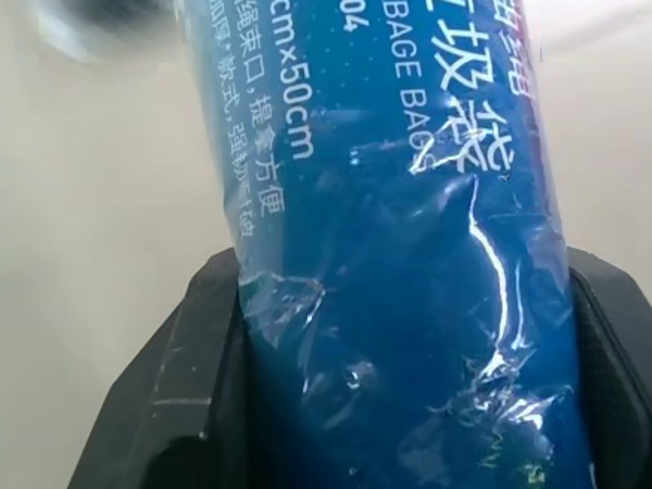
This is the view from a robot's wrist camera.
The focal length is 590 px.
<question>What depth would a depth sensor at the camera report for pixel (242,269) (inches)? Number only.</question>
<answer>3</answer>
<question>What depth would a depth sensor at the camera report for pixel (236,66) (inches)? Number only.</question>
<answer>3</answer>
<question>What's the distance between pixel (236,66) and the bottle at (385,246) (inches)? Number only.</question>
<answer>1</answer>
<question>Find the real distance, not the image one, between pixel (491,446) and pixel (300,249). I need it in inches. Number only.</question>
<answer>1</answer>
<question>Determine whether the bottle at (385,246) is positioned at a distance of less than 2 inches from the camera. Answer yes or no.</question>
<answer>No</answer>
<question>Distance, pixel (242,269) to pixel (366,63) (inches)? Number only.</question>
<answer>1</answer>
